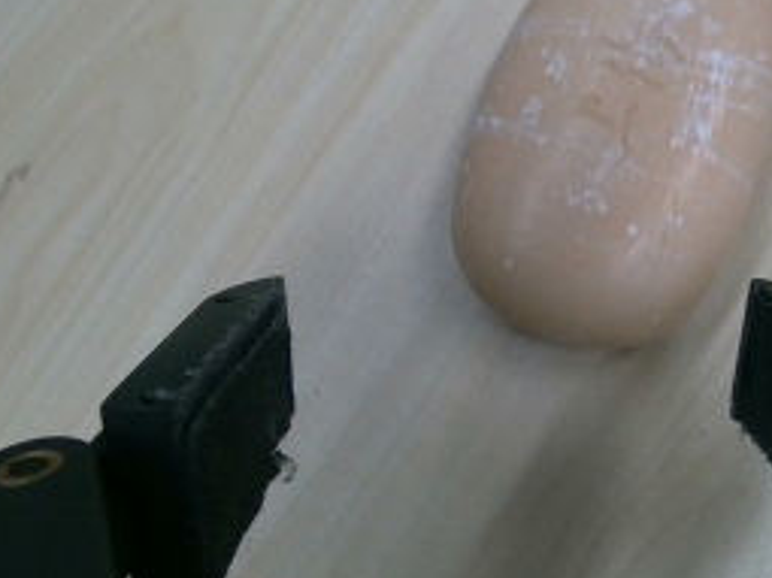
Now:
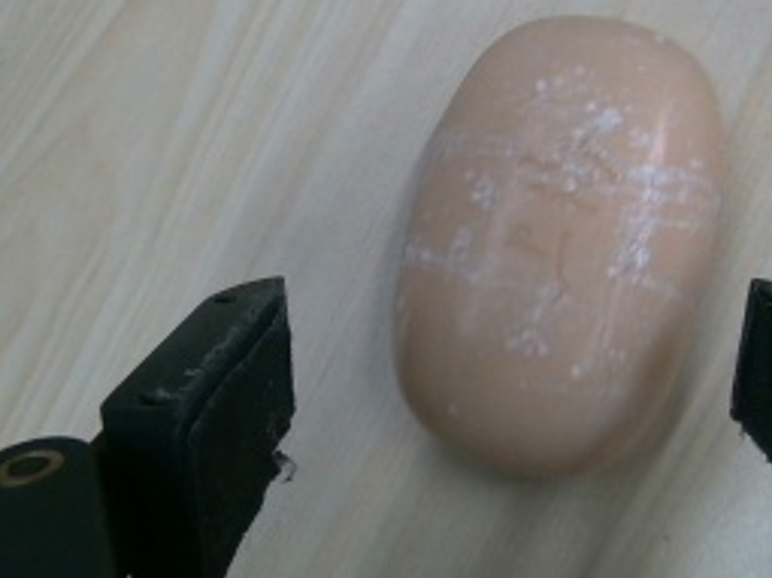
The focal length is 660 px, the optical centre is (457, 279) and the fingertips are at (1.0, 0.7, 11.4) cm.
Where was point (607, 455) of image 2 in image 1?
[654, 324]
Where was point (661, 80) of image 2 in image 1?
out of view
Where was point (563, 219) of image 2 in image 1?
[632, 93]
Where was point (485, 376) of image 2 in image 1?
[543, 230]
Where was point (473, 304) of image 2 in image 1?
[539, 163]
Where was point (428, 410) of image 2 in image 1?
[483, 264]
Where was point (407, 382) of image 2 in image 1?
[463, 244]
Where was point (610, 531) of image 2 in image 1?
[647, 416]
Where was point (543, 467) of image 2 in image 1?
[590, 332]
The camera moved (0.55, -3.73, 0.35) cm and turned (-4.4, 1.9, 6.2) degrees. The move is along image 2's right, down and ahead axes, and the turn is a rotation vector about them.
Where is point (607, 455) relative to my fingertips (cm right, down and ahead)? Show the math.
In image 1: (654, 324)
Lens distortion: small
Without the rotation = (654, 324) rotated by (4.4, -1.9, -6.2) degrees = (631, 253)
Parallax in y = 253 − 455 = -202 px
Pixels from centre = 253 − 279 = -26 px
Depth = (focal length × move down − pixels from centre × move ahead) / parallax = (660 × (-3.73) − (-26) × 0.35) / (-202) = (-2461.8 − (-9.1)) / (-202) = -2452.7 / (-202) = 12.1 cm
Right of the camera = (x − centre x) × depth / focal length = (607 − 457) × 12.1 / 660 = 2.8 cm
Down from the camera = (y − centre y) × depth / focal length = (455 − 279) × 12.1 / 660 = 3.2 cm
Offset = (right, down, depth) − fingertips = (2.8, 3.2, 12.1) − (1.0, 0.7, 11.4) = (1.8, 2.5, 0.7) cm
Between the fingers? no
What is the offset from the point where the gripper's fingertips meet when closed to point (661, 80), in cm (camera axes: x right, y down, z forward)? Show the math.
In image 1: out of view, so can't triangulate
Depth ≈ 12.3 cm
Right of the camera = (x − centre x) × depth / focal length = (661 − 457) × 12.3 / 660 = 3.8 cm
Down from the camera = (y − centre y) × depth / focal length = (80 − 279) × 12.3 / 660 = -3.7 cm
Offset = (right, down, depth) − fingertips = (3.8, -3.7, 12.3) − (1.0, 0.7, 11.4) = (2.8, -4.4, 0.9) cm
Between the fingers? no
